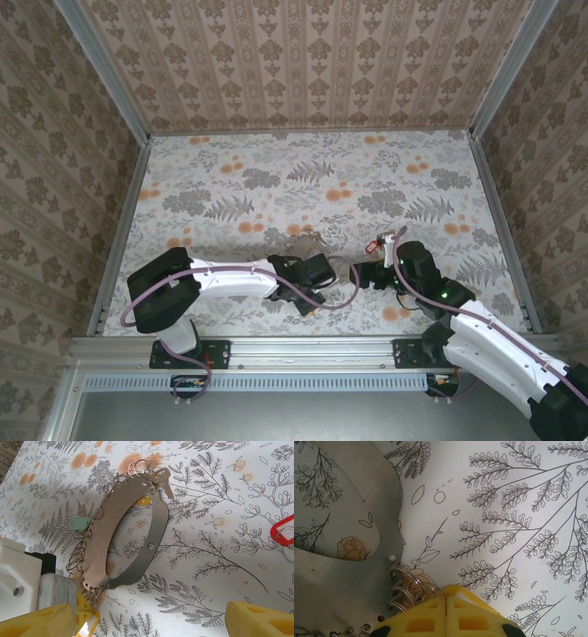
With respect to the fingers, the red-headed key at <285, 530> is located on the right.
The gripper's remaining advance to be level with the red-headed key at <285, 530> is 3.0 inches.
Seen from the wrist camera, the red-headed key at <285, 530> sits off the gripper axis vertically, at 0.4 inches up.
